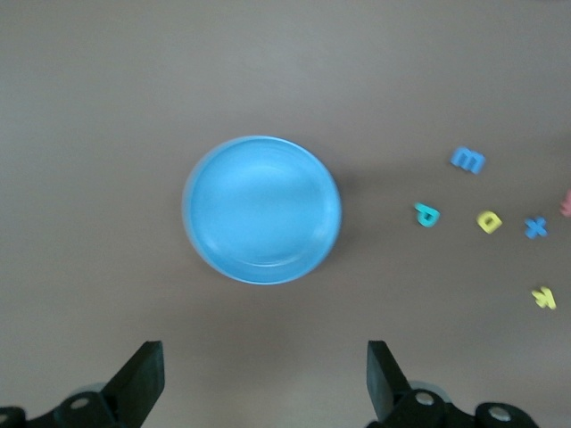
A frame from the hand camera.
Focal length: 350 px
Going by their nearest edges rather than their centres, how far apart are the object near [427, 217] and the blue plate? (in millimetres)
104
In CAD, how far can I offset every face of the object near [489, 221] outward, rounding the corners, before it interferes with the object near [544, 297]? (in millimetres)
117
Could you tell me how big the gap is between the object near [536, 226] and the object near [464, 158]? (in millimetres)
99
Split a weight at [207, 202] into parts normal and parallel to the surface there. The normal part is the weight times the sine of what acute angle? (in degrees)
68
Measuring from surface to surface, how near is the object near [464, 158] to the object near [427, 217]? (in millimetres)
61
